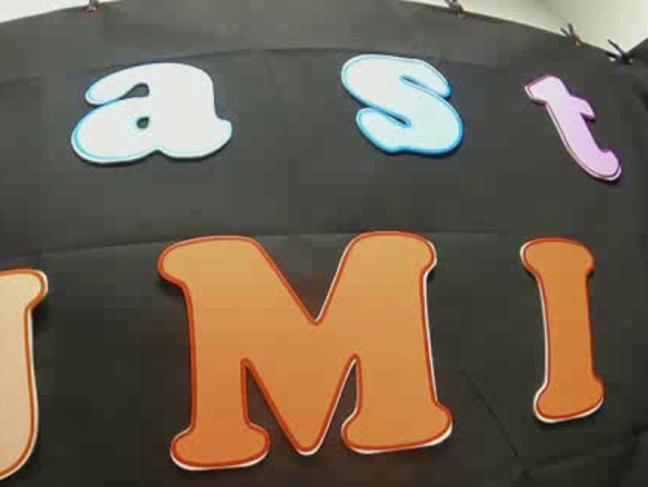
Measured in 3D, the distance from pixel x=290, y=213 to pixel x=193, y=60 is 32 cm.
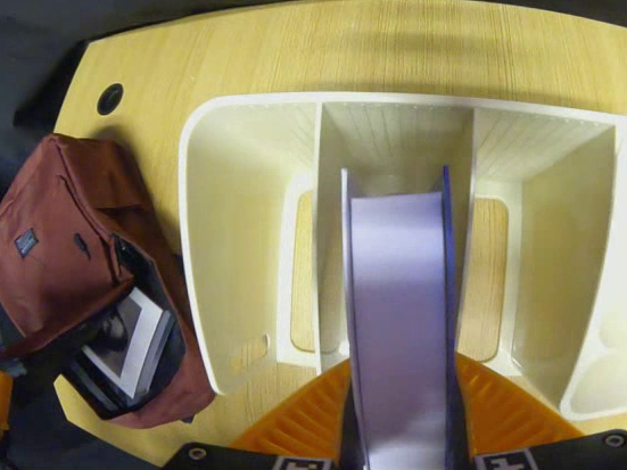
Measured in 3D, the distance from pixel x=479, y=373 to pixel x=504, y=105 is 14 cm.
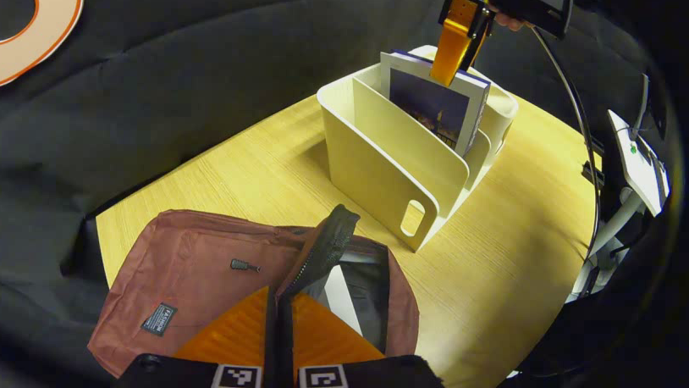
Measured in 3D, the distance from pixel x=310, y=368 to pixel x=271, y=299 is 6 cm.
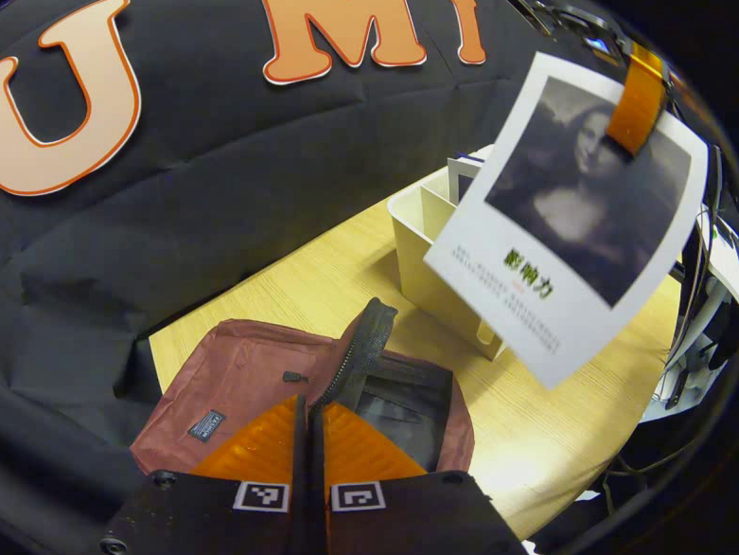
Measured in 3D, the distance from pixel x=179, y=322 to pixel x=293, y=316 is 27 cm.
